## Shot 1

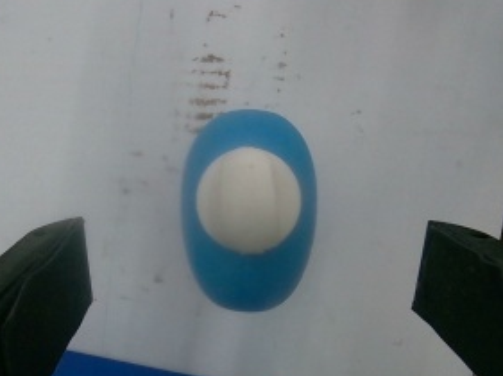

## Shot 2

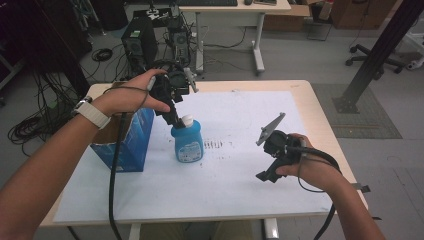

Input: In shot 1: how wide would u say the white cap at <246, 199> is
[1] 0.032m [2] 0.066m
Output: 1
